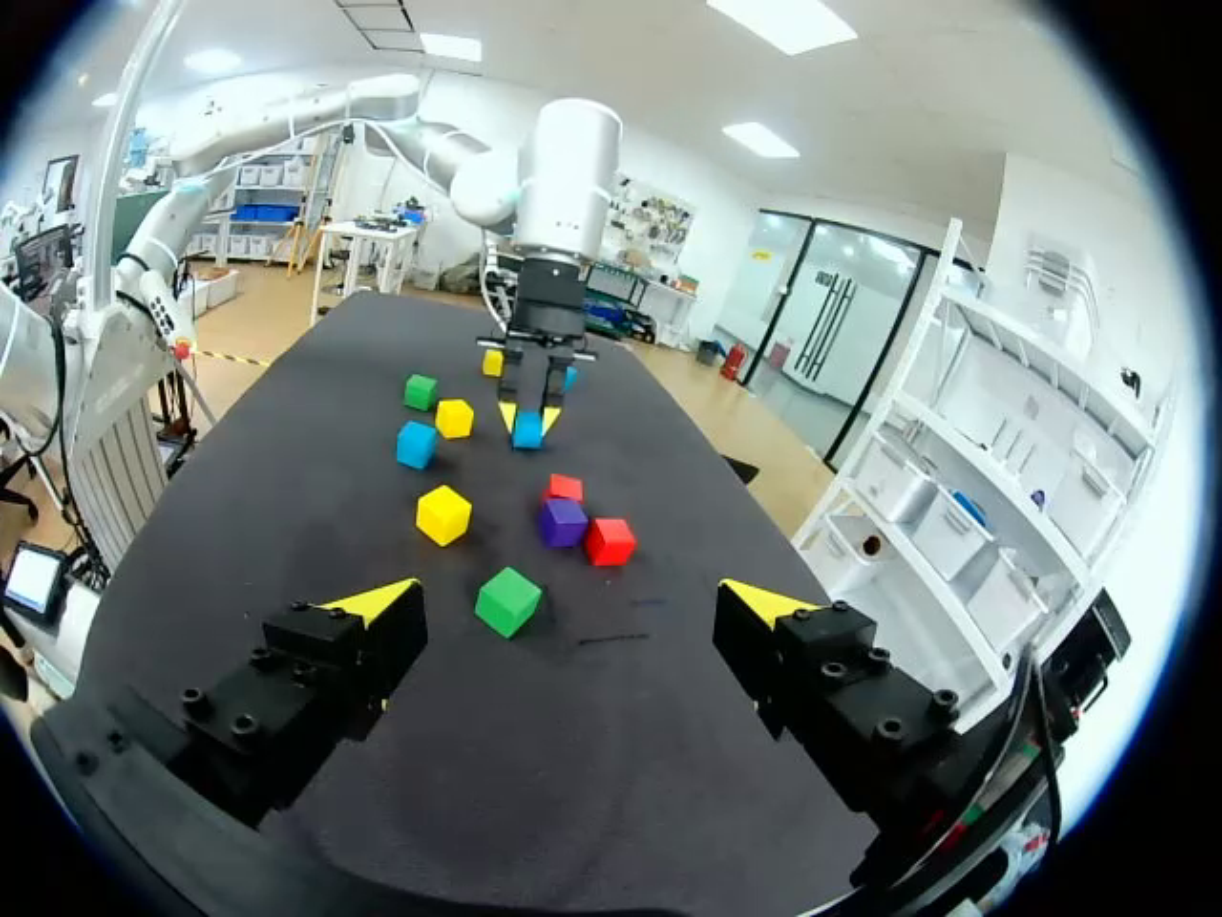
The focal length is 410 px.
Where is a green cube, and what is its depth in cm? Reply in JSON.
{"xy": [506, 602], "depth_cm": 23.7}
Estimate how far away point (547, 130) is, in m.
0.321
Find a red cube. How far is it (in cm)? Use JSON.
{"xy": [608, 535], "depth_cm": 32.8}
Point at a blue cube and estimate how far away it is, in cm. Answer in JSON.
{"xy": [417, 438], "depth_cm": 35.0}
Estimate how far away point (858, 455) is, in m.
1.325
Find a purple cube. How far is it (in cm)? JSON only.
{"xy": [562, 516], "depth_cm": 32.9}
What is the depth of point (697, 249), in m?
4.645
